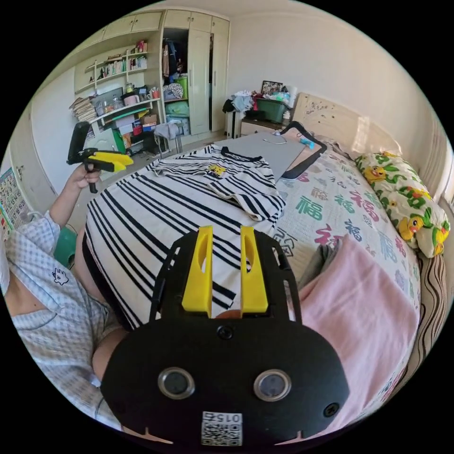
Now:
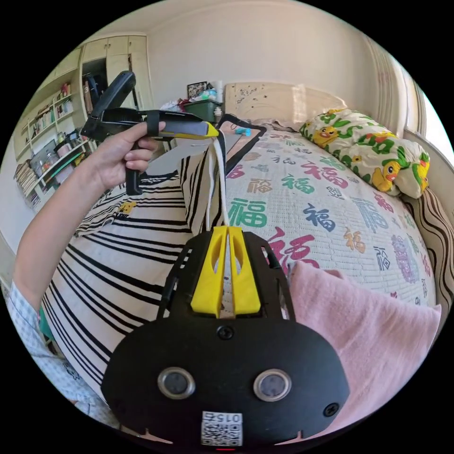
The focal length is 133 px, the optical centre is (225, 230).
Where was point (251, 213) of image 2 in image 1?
[313, 209]
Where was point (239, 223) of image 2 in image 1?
[305, 213]
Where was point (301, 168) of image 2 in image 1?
[348, 193]
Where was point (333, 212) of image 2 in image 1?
[362, 232]
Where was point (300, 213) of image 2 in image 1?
[342, 222]
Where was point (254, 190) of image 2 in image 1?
[315, 196]
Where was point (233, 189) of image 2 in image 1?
[301, 189]
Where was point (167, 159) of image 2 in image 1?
[243, 144]
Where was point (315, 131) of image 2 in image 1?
[367, 167]
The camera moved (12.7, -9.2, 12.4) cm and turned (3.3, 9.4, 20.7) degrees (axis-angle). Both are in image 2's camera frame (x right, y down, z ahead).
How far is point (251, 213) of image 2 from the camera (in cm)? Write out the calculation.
Same point in image 1: (313, 209)
Lens distortion: too large to triangulate
Depth by eye: about 30.9 cm
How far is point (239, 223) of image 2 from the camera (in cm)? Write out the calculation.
Same point in image 1: (305, 213)
Lens distortion: too large to triangulate
Depth by eye: about 28.8 cm
